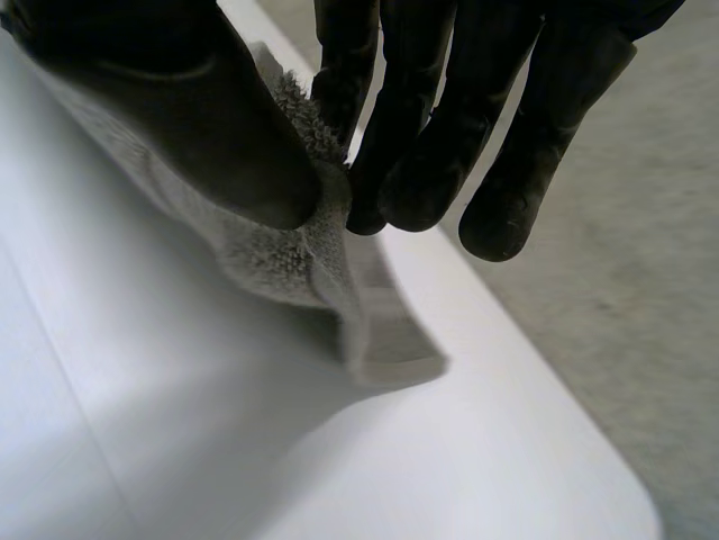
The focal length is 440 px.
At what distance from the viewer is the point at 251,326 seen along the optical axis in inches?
12.10

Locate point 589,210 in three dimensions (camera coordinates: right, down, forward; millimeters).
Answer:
(298, -70, 561)

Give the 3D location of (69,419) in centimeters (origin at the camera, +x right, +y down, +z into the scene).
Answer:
(-13.4, 7.1, 20.5)

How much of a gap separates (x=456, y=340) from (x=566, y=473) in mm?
176

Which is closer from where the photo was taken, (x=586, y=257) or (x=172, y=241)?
(x=172, y=241)

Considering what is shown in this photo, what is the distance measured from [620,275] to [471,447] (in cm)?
32.4

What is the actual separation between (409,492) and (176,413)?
16.5cm

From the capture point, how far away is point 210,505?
0.218 m

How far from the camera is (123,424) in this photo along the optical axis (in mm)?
218

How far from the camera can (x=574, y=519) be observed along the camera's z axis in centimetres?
41.5

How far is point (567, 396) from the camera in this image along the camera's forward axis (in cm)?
58.9

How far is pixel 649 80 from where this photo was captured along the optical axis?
50.6cm

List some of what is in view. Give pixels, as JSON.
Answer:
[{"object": "towel", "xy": [337, 291]}]

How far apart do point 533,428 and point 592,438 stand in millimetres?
147

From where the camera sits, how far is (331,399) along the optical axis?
31.4cm

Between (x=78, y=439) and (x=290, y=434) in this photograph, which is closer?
(x=78, y=439)

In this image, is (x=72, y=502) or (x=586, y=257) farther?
(x=586, y=257)

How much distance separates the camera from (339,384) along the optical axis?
0.329 metres
